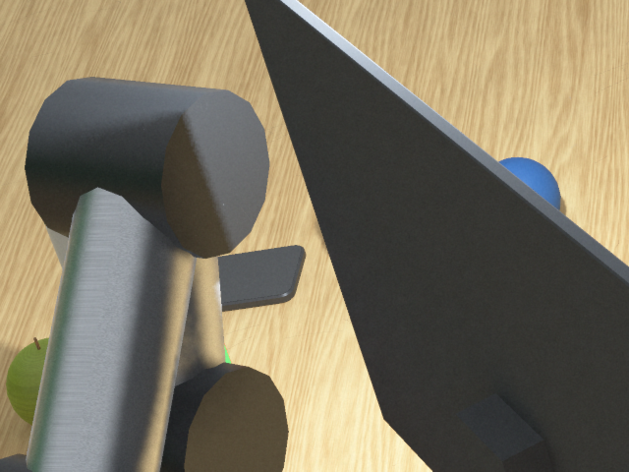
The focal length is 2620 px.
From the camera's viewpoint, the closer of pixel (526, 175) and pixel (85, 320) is pixel (85, 320).
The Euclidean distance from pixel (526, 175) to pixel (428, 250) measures 61 centimeters.
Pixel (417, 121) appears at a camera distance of 131 centimeters.
